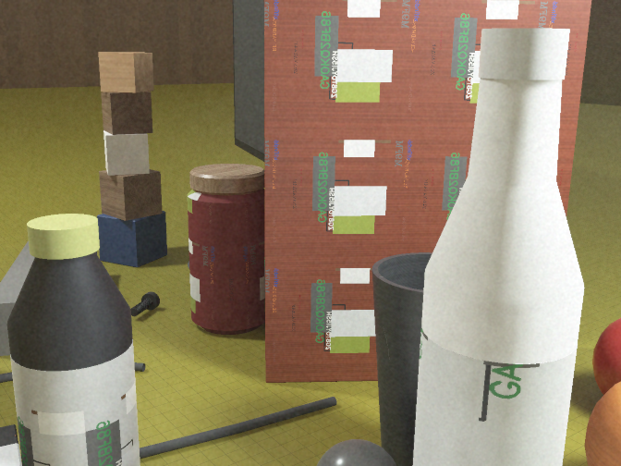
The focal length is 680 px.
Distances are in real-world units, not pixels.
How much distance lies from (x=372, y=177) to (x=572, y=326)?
20.7 centimetres

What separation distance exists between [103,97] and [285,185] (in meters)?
0.343

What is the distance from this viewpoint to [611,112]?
2.583 m

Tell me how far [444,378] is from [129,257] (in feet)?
1.676

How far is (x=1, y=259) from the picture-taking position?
2.403 feet

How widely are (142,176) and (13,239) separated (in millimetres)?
218

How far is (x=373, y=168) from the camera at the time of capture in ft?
1.434

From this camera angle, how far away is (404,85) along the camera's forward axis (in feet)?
1.393

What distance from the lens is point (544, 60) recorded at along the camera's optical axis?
0.234 m

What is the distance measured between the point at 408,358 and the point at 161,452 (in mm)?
156

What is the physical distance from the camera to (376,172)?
0.438 m

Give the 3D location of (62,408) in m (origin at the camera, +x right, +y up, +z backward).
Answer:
(-0.109, -0.077, -0.298)

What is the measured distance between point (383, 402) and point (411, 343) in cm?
4.7

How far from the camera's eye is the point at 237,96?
1030mm

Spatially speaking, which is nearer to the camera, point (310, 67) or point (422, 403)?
point (422, 403)

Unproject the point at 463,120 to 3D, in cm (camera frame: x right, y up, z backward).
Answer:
(9.7, 7.1, -43.3)

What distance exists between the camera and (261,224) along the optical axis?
1.754 feet

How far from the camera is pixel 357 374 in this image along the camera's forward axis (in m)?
0.475

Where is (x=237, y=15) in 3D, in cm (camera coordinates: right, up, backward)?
(-10.7, 31.8, -99.8)
